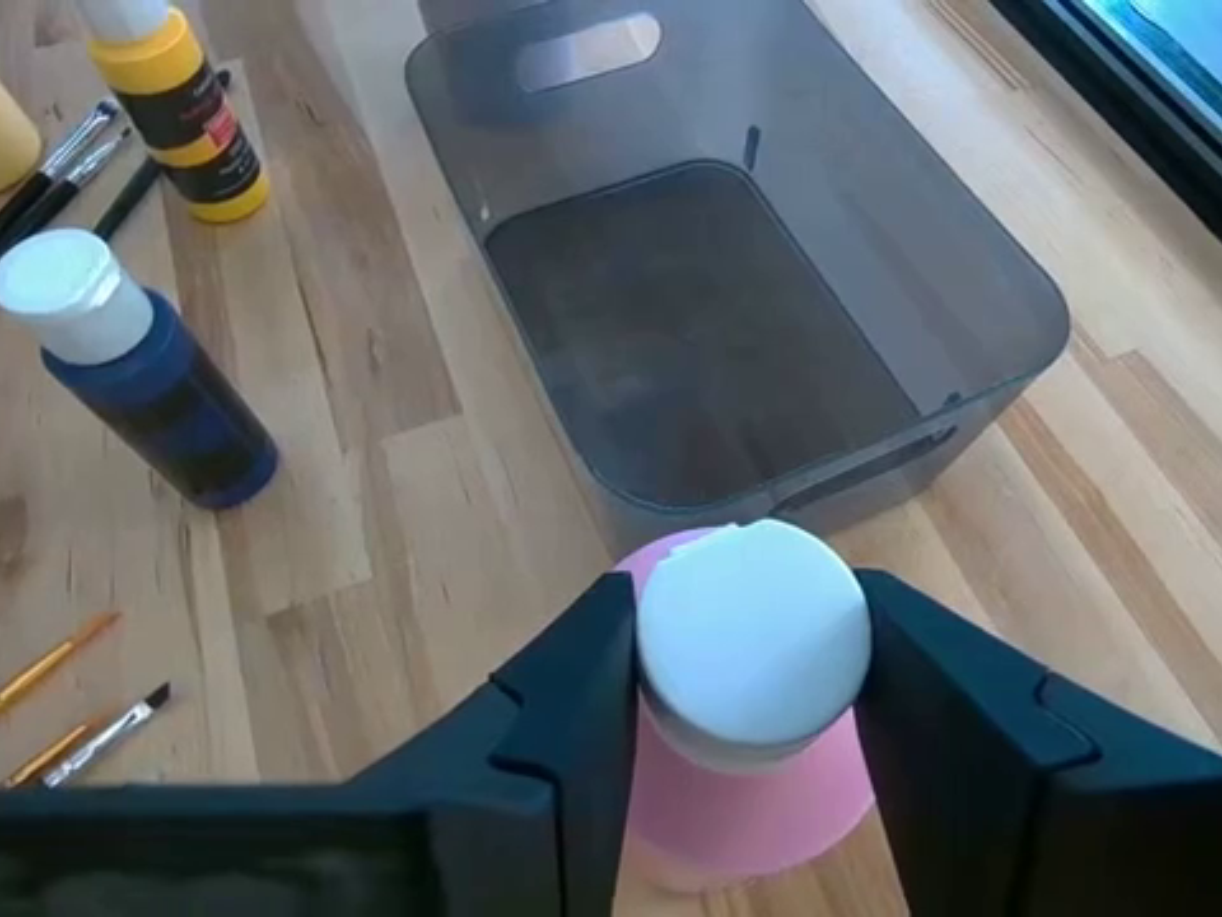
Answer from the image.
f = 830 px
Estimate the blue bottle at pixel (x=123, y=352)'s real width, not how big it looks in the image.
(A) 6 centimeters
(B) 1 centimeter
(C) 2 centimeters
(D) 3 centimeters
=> D
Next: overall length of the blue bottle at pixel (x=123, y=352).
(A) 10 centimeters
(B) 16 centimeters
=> A
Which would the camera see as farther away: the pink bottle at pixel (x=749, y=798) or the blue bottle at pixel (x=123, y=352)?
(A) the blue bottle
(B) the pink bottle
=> A
